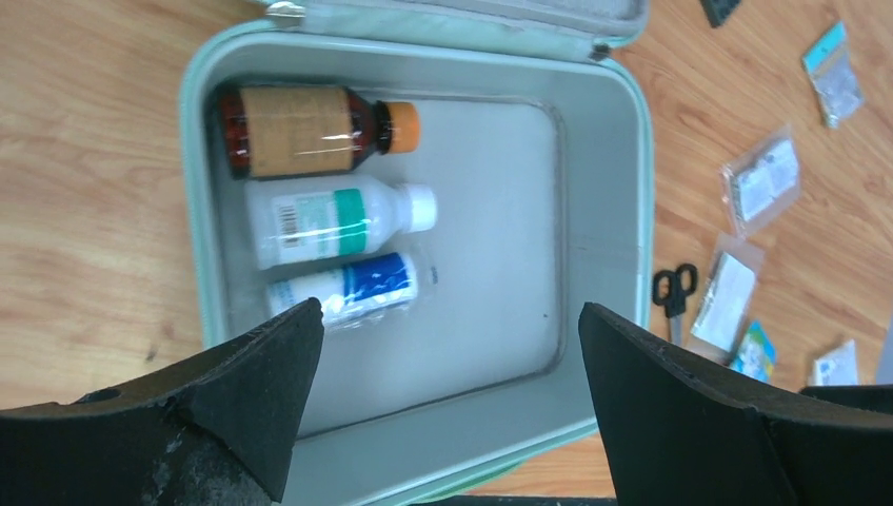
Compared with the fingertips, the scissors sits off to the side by 20.3 centimetres to the right.
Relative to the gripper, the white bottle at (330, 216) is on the left.
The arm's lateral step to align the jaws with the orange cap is 2.6 centimetres to the left.
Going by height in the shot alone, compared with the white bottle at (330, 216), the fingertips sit lower.
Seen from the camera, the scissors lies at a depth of 42.4 centimetres.
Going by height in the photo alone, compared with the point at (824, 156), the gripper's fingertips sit lower.
